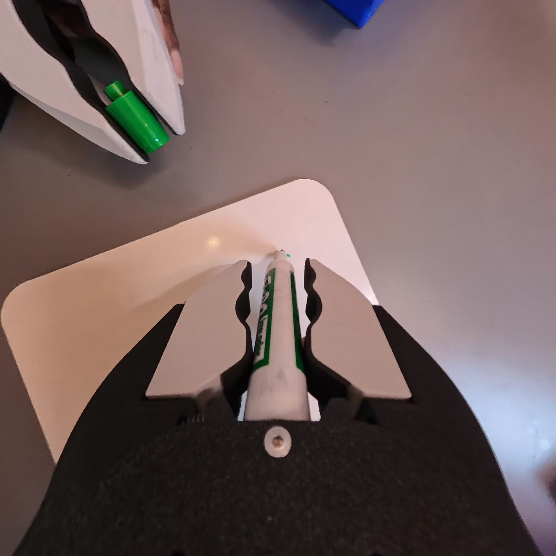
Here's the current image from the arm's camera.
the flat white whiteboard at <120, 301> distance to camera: 15 cm.
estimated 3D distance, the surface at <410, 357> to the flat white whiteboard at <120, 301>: 17 cm.
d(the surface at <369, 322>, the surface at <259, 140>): 15 cm.
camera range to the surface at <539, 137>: 19 cm.
